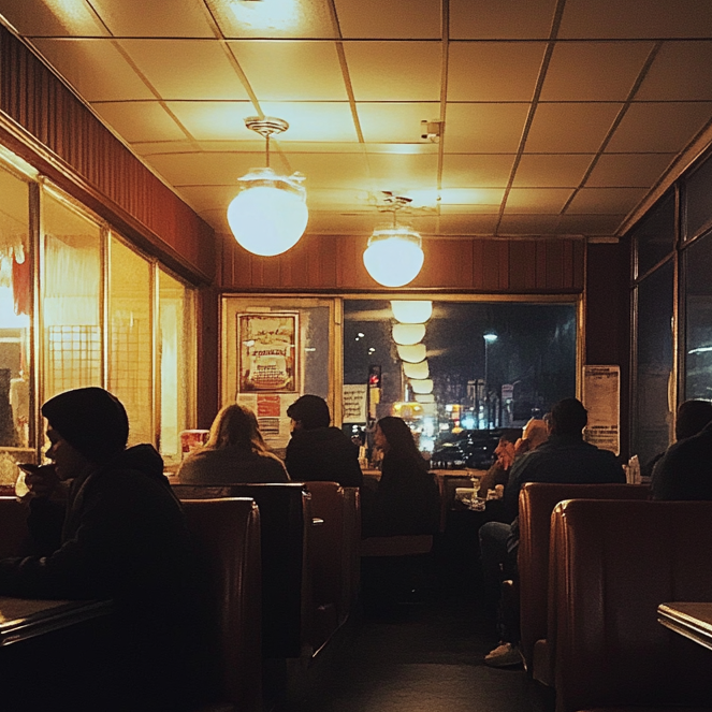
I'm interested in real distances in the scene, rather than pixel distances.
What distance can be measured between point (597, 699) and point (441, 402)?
7.86 metres

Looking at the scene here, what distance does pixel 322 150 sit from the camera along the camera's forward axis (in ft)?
25.5

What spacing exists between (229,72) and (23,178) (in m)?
1.17

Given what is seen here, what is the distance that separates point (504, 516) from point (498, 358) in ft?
14.0

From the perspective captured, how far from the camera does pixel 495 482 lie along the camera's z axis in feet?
27.7

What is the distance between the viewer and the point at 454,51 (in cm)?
581

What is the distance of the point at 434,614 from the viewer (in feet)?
26.4

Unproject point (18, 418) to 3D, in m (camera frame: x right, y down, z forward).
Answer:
(-1.70, 0.32, 6.31)

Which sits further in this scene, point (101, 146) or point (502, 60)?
point (101, 146)

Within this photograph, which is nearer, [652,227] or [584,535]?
[584,535]

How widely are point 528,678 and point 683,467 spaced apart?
187 centimetres

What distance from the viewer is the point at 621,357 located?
1017 centimetres

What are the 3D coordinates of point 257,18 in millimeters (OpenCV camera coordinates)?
(-425, -1453, 5457)

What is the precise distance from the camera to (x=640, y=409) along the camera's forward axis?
10.1 m

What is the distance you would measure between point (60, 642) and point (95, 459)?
0.49 metres

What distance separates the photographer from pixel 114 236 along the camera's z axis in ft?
26.2

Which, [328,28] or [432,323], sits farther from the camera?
[432,323]

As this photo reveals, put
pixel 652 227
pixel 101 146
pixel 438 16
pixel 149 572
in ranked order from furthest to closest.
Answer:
pixel 652 227 > pixel 101 146 > pixel 438 16 > pixel 149 572

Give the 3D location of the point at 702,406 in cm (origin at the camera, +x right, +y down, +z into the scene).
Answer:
(165, 24, 586)

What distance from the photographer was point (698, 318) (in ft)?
27.2

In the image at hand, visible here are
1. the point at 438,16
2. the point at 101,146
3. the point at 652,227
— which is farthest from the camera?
the point at 652,227

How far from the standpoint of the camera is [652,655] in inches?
128

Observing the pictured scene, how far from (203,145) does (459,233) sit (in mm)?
3181
